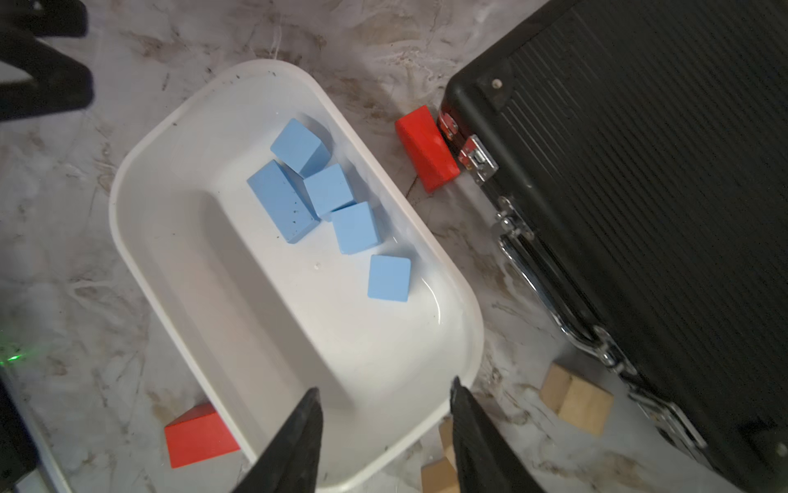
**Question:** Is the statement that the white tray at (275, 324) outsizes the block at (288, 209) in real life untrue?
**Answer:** No.

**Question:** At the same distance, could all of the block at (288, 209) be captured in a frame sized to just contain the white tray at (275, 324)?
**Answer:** Yes.

